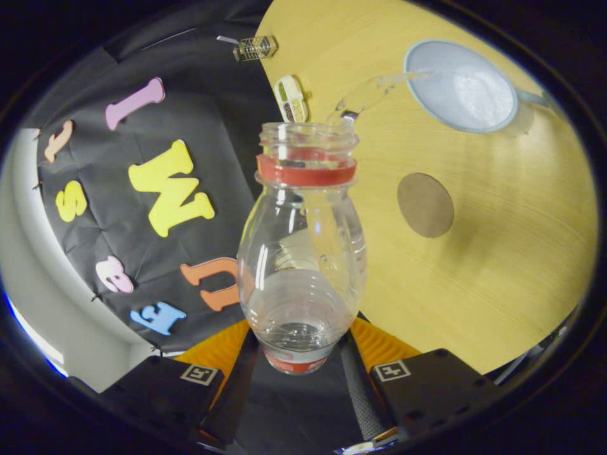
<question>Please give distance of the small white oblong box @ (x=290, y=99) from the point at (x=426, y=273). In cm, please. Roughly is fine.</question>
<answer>It's about 49 cm.</answer>
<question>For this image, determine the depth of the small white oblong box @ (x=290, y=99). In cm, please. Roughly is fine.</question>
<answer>38 cm, roughly.</answer>
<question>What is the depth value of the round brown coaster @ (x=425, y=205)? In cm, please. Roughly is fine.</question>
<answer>I'd say 24 cm.</answer>
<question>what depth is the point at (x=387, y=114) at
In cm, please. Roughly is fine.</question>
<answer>The camera is 21 cm from the point at (x=387, y=114).</answer>
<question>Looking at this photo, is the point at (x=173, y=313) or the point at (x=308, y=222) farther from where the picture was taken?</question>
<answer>The point at (x=173, y=313), by depth.</answer>
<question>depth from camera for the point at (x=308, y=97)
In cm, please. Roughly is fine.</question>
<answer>Close to 34 cm.</answer>
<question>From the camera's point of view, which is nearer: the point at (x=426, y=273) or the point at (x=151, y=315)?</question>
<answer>the point at (x=426, y=273)</answer>
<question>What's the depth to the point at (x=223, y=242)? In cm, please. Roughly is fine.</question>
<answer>The camera is 75 cm from the point at (x=223, y=242).</answer>
